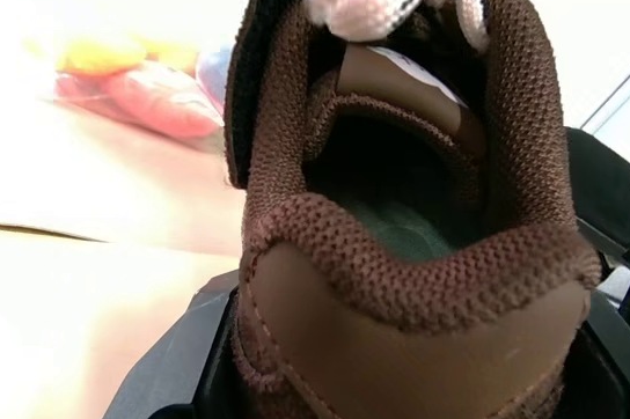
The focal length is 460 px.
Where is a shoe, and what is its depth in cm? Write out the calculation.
Pixel: (420, 272)
Edge pixels: (244, 246), (580, 236)
Apparent size = sqrt((580 - 244)^2 + (246 - 236)^2) = 336 px
True size ≈ 4.5 cm
Distance from the camera = focal length * true size / apparent size = 460 * 4.5 / 336 = 6.2 cm
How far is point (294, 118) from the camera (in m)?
0.070
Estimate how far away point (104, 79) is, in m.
0.343
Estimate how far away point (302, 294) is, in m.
0.058
